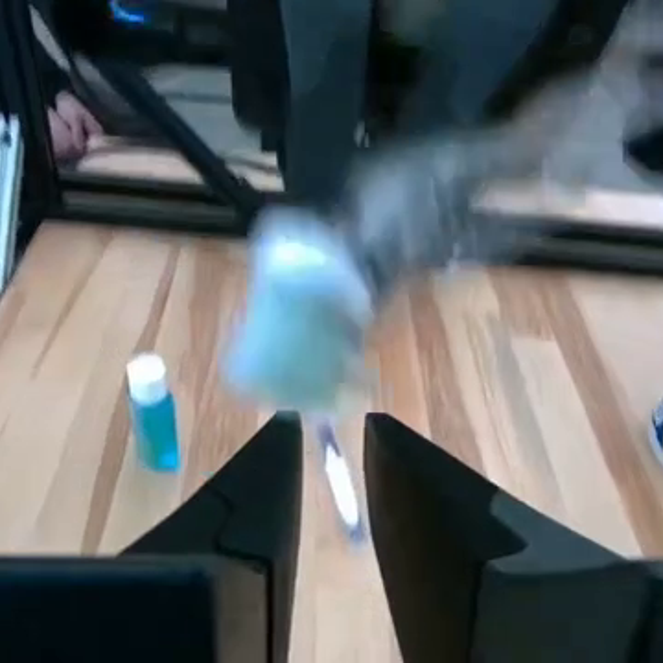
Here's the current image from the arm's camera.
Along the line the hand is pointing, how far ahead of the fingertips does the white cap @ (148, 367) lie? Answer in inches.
About 9.1 inches.
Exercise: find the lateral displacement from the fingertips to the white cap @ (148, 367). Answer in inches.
3.4 inches to the left.
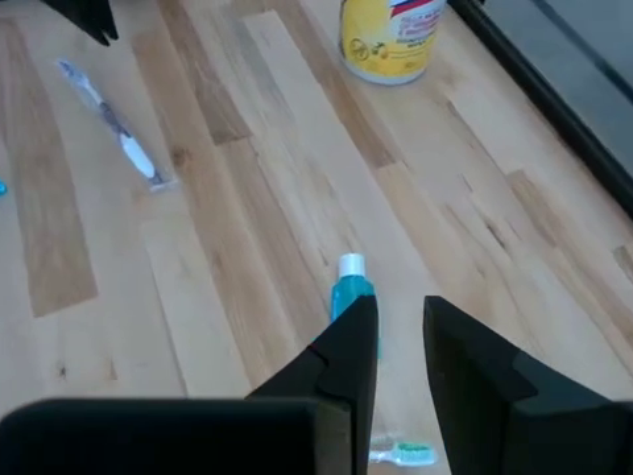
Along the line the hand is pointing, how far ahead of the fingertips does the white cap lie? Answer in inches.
About 9.2 inches.
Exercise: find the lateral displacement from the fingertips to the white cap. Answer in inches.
0.7 inches to the left.
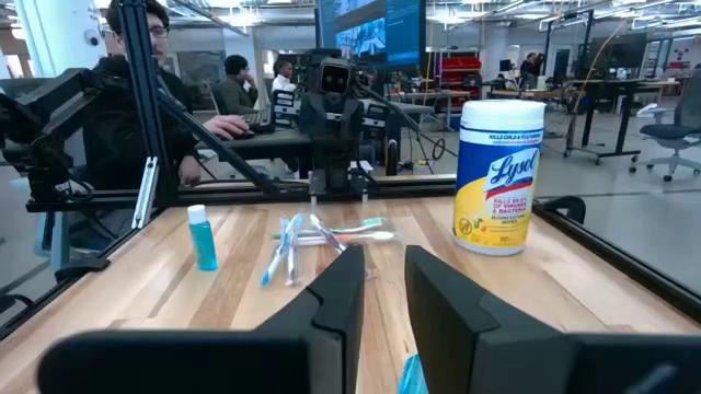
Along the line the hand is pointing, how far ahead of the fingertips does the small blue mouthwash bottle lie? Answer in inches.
About 13.2 inches.
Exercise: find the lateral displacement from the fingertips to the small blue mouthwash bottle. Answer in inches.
8.3 inches to the left.
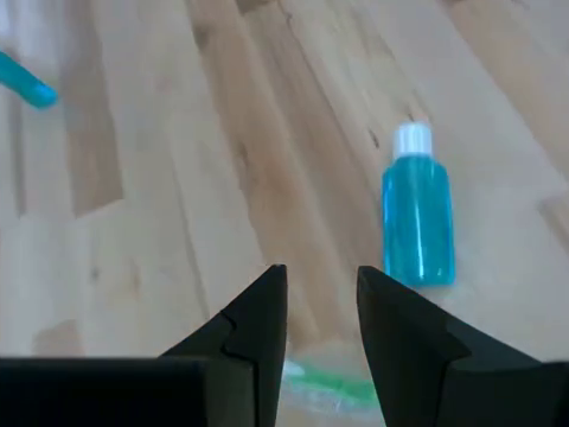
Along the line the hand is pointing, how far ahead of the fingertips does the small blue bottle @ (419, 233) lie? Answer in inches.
About 3.5 inches.
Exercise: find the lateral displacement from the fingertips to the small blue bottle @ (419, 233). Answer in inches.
2.3 inches to the right.
